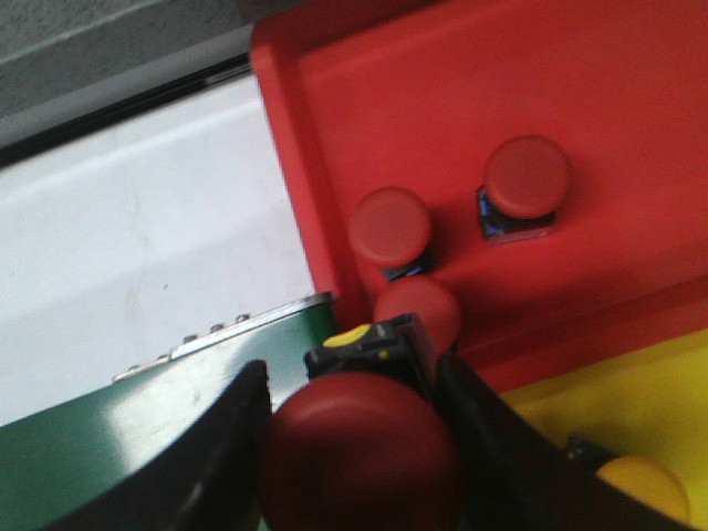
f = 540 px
To stretch a string straight from the camera to one object, which needs the shorter string, the yellow button at pixel x=355, y=334 or the red button at pixel x=527, y=174?
Answer: The yellow button.
If you edit the photo so the red button at pixel x=527, y=174 and the yellow button at pixel x=355, y=334 trade places, would the yellow button at pixel x=355, y=334 then be on the right or left of the red button at pixel x=527, y=174?
Answer: Right.
If the camera pans steadily, which direction, left or right, keeps the red button at pixel x=527, y=174 in view the longest?
Answer: Right.
